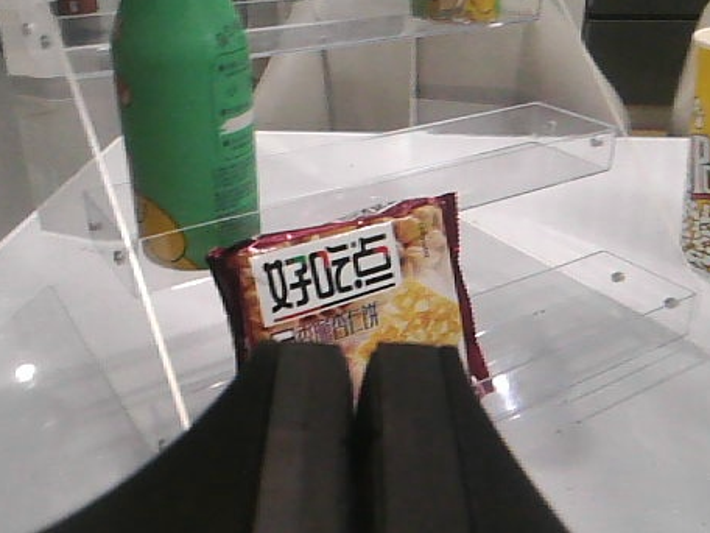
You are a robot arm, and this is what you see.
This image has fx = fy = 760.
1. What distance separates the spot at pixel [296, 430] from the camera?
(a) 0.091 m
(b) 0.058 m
a
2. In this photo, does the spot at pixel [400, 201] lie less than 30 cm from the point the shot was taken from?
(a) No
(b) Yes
a
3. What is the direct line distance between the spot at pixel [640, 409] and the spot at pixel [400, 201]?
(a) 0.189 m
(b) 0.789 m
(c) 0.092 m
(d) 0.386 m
a
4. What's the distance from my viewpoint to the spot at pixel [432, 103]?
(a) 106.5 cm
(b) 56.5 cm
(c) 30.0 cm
a
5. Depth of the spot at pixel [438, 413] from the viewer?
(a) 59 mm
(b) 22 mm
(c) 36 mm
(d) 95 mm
d
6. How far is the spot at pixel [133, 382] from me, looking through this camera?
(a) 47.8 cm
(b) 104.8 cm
a
